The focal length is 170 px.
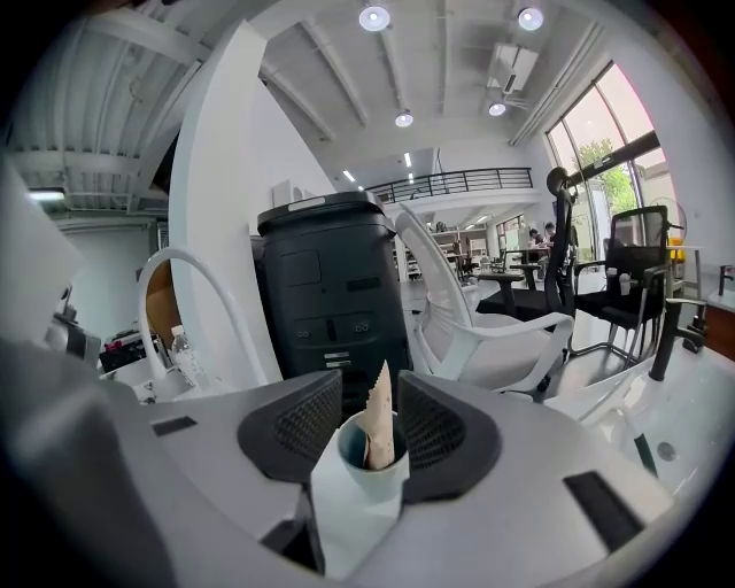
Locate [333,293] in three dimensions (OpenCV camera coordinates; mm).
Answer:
(-122, 12, 606)

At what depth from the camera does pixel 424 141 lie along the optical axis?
167.35 inches

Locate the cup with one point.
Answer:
(361, 480)

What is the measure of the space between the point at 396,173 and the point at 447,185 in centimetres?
170.4

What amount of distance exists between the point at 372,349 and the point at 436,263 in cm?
40.6

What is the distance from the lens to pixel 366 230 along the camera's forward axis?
0.60m

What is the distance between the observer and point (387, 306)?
0.64m

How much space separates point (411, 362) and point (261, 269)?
767 millimetres

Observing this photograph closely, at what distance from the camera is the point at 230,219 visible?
1.561 feet

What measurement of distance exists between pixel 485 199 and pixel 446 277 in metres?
5.66

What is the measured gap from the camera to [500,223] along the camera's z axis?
4759 millimetres

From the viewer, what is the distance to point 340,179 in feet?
16.83

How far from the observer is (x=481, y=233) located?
5.20m

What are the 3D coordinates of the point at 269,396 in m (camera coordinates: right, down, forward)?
(-0.045, 0.049, 0.066)

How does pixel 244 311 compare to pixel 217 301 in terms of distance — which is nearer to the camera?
pixel 217 301

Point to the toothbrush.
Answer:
(378, 419)

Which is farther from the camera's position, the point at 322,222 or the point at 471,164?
the point at 471,164

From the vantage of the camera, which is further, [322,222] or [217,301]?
[322,222]

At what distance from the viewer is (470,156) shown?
4.14 meters
